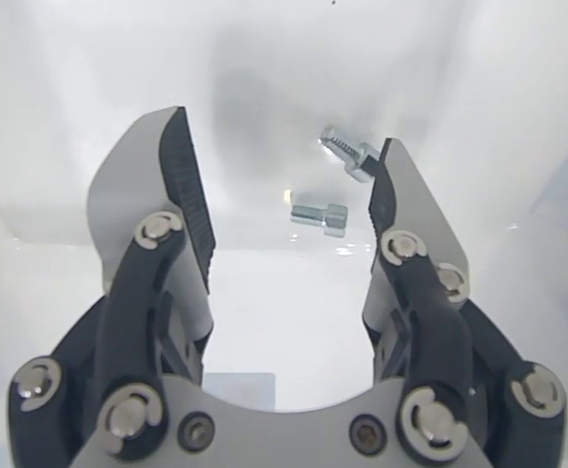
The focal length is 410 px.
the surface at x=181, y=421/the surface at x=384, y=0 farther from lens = surface at x=384, y=0
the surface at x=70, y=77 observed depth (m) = 0.135
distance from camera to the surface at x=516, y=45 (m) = 0.125
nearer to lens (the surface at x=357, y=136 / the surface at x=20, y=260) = surface at x=357, y=136
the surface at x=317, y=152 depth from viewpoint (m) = 0.166
